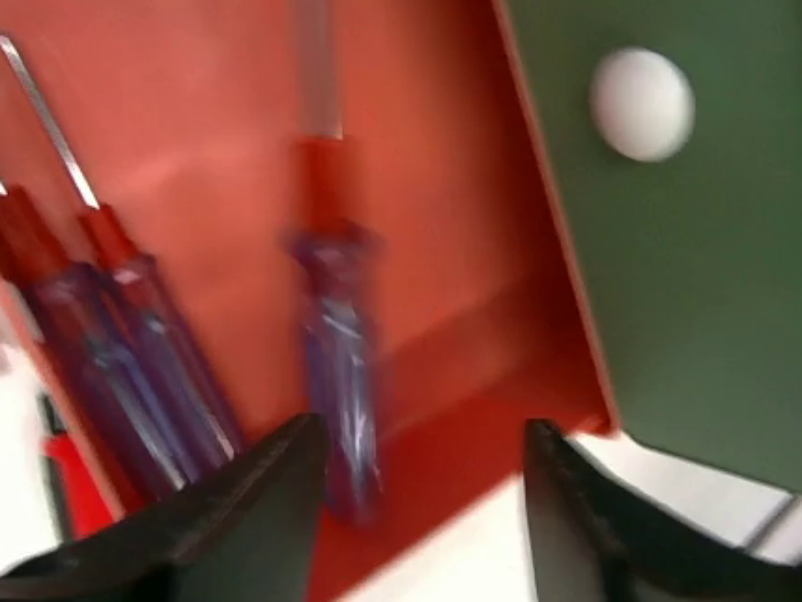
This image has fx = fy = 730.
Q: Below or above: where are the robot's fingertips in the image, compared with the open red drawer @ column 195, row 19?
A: below
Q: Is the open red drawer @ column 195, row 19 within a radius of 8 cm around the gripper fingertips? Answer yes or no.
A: no
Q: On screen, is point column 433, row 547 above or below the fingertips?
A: below
